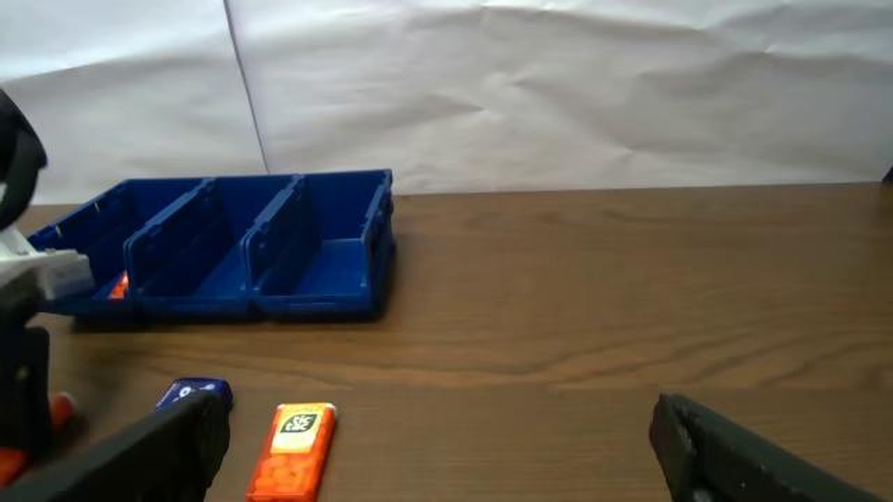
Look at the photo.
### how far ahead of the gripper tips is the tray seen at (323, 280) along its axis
293 millimeters.

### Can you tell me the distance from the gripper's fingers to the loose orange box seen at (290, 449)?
213 millimeters.

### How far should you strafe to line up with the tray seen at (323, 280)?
Left: 120 millimeters.

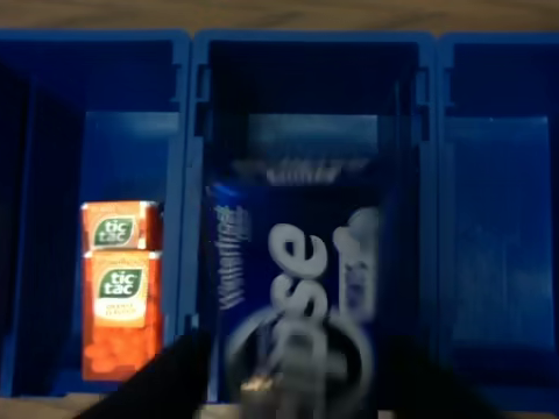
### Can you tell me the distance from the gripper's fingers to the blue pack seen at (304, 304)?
16 millimeters.

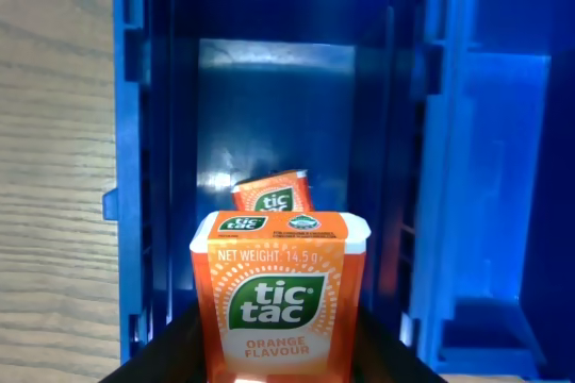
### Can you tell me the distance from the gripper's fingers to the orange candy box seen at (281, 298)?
26 millimeters.

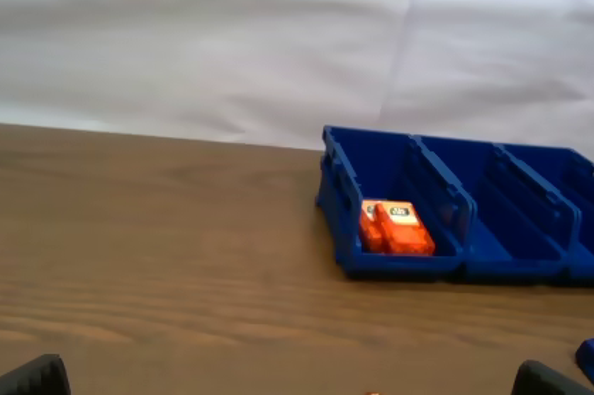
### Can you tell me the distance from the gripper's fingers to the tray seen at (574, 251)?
388 millimeters.

